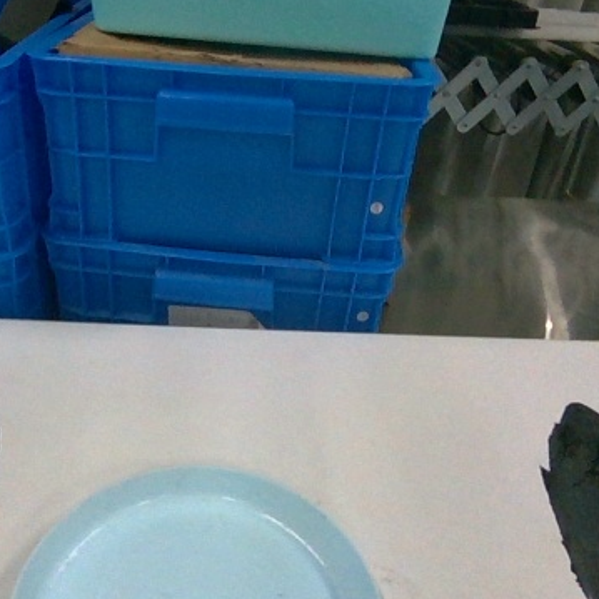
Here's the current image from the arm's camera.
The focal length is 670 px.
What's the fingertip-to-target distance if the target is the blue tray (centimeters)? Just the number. 30
